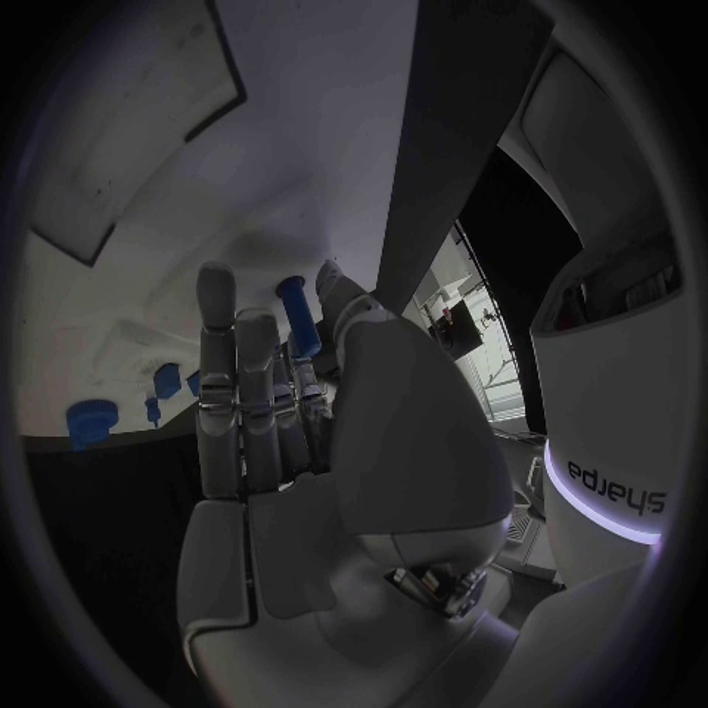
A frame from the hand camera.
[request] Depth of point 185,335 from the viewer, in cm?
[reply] 11.0 cm.
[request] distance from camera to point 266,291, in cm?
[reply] 12.5 cm.
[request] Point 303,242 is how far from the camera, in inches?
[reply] 4.2 in.
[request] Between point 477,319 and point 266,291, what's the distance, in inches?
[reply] 147.9 in.
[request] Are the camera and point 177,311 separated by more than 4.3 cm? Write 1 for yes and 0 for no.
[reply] 1
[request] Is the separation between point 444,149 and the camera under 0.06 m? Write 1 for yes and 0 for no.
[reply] 0
